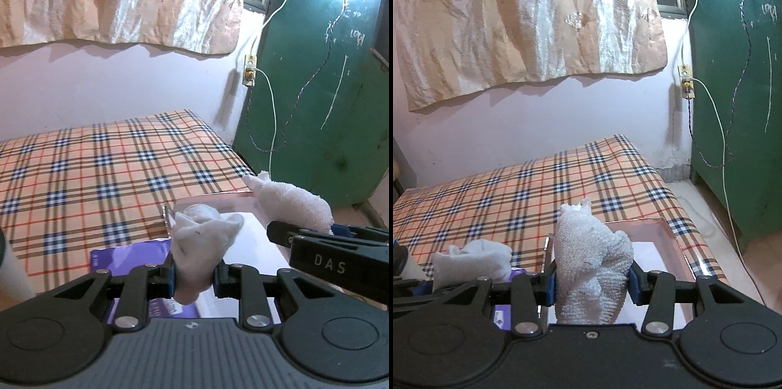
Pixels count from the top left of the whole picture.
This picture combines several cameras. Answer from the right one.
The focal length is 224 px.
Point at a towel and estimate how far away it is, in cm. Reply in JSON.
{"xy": [590, 257], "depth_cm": 10.6}
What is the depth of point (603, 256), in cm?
11.0
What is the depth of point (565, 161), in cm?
58.5
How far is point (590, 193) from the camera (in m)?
0.459
